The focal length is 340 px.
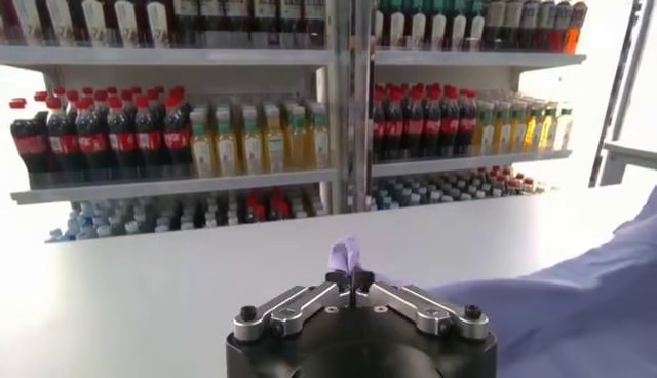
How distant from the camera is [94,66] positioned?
1.164 meters

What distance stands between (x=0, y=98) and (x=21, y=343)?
1260mm

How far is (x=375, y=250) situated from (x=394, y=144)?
2.439ft

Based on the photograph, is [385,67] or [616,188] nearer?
[616,188]

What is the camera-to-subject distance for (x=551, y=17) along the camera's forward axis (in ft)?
3.895

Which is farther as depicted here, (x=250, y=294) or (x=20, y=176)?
(x=20, y=176)

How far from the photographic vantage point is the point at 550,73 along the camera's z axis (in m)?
1.422

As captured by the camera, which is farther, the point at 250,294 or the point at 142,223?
the point at 142,223

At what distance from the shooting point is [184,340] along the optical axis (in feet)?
1.006

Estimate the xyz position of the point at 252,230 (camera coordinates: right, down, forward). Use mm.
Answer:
(-116, 54, 513)

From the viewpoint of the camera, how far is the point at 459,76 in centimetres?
151.5

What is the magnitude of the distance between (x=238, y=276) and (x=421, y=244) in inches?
9.83

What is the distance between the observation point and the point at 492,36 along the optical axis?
1.167 metres

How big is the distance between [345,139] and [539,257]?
66.4cm

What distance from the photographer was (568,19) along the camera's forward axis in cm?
120.3

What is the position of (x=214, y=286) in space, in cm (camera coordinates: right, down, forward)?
(-13.0, 10.4, 38.4)

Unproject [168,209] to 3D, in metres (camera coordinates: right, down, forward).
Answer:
(-0.554, 0.050, 1.170)

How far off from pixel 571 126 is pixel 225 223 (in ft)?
4.398

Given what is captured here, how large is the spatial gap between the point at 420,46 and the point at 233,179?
73.5cm

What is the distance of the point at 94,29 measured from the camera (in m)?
0.860

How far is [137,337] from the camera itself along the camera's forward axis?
1.017 ft

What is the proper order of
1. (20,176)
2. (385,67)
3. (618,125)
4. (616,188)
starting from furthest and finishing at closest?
(618,125) → (385,67) → (20,176) → (616,188)

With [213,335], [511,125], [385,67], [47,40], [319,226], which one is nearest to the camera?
[213,335]
